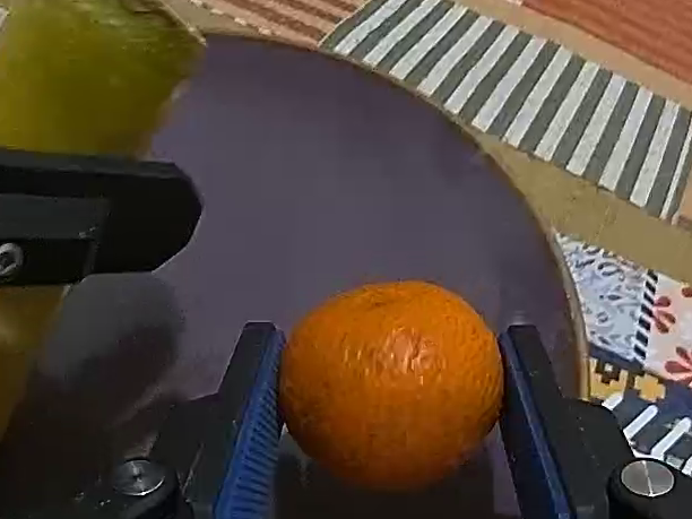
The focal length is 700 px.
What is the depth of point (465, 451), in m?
0.103
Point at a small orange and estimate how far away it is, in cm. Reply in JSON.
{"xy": [389, 374], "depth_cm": 9.8}
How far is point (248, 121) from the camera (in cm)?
19.4
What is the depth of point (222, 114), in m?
0.195
